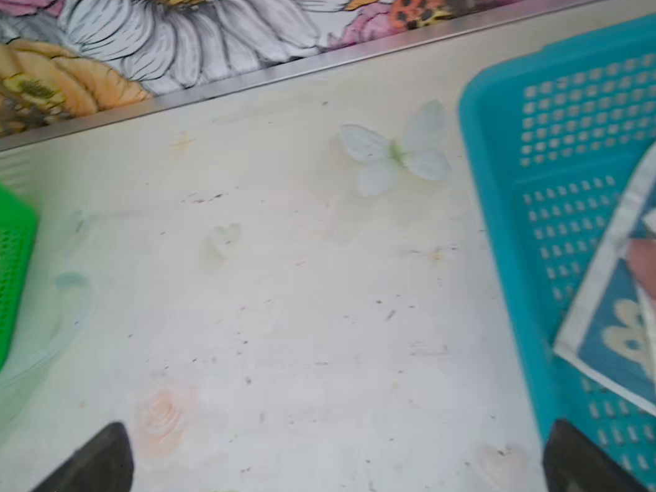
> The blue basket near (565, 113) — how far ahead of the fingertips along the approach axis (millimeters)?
239
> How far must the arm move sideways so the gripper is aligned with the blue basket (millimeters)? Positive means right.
172
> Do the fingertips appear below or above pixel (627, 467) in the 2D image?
above
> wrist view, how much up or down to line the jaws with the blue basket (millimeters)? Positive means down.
-6
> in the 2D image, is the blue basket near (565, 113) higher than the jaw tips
yes
